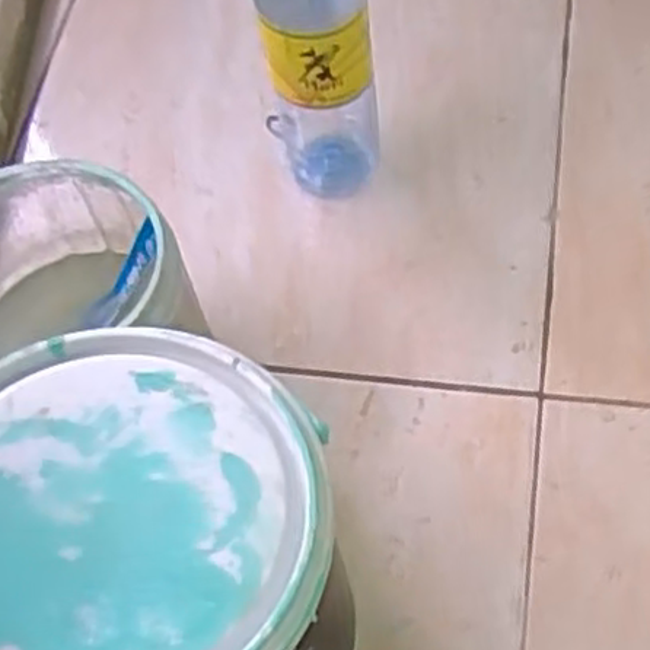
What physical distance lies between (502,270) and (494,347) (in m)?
0.07

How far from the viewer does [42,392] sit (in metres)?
0.43

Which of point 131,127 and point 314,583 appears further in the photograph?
point 131,127

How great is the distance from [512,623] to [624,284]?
0.26 m

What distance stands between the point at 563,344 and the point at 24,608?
392 mm

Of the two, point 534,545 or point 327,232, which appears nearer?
point 534,545

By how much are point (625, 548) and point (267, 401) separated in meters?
0.27

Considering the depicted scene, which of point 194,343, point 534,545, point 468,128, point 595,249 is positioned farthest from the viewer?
point 468,128

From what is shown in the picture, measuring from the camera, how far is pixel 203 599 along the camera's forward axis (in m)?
0.37

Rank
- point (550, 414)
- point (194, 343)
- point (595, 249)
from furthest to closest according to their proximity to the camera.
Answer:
point (595, 249), point (550, 414), point (194, 343)

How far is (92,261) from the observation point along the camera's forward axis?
639 mm

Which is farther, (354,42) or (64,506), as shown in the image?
(354,42)

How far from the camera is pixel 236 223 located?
28.00 inches

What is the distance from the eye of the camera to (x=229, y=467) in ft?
1.33

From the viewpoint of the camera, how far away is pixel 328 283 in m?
0.68

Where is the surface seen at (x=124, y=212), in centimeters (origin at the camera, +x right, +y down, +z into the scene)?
(-11.6, -6.4, 60.3)

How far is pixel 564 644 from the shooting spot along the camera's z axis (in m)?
0.52

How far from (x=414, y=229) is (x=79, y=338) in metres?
0.33

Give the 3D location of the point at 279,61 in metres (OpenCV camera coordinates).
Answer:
(-0.025, -0.158, 0.620)

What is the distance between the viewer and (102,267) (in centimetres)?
64.3

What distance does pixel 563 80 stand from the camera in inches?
30.47

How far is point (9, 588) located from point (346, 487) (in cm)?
24.9

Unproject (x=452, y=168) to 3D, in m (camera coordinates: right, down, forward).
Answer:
(0.097, -0.116, 0.732)
